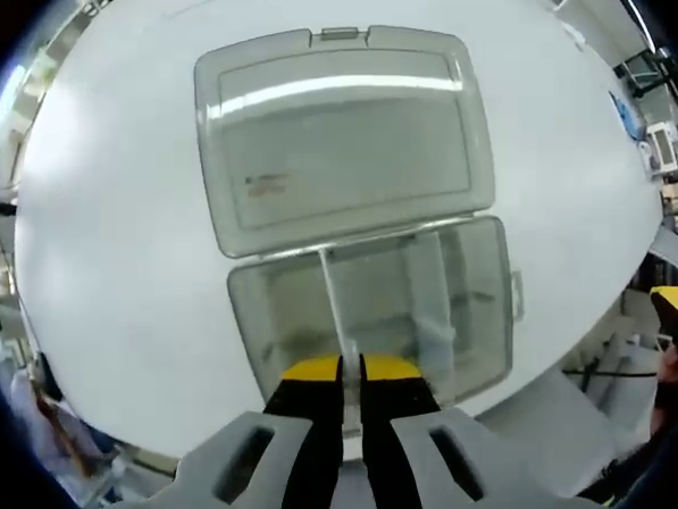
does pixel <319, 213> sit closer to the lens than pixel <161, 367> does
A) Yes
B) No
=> A
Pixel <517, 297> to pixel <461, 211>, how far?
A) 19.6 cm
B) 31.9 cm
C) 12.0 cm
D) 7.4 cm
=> D
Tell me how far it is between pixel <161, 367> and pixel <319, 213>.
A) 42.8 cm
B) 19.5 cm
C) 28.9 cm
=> B
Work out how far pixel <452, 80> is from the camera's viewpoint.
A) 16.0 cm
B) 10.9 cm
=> B
